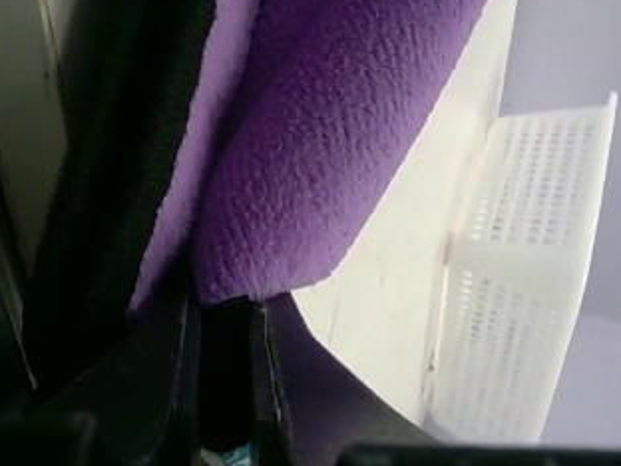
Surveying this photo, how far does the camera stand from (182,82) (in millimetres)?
116

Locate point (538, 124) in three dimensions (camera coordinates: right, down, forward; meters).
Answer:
(0.209, -0.101, 0.742)

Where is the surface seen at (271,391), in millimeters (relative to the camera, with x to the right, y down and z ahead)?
(-4, 18, 88)

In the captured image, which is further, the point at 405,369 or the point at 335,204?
the point at 405,369

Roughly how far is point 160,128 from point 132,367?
0.04 m

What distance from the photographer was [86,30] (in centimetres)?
11.5

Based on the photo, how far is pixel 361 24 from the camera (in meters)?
0.13

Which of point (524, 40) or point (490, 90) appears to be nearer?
point (490, 90)

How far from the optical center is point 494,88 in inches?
30.00

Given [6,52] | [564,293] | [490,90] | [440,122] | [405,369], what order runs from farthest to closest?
1. [490,90]
2. [564,293]
3. [405,369]
4. [440,122]
5. [6,52]

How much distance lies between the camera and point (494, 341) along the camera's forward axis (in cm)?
70.6

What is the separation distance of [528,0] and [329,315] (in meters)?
0.58

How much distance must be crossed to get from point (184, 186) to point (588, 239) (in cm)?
55.7

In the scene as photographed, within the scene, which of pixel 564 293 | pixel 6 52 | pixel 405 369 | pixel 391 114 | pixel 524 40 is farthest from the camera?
pixel 524 40

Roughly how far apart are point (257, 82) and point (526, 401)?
2.157 ft

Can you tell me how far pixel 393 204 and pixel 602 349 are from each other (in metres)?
0.67

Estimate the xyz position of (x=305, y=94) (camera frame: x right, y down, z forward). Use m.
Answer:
(-0.001, -0.023, 0.127)

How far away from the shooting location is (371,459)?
0.112ft

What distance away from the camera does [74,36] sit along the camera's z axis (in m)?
0.11

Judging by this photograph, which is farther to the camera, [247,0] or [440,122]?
[440,122]

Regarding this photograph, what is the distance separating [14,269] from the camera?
0.433ft

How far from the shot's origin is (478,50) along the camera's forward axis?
58.3cm

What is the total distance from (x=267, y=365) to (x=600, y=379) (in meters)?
0.92
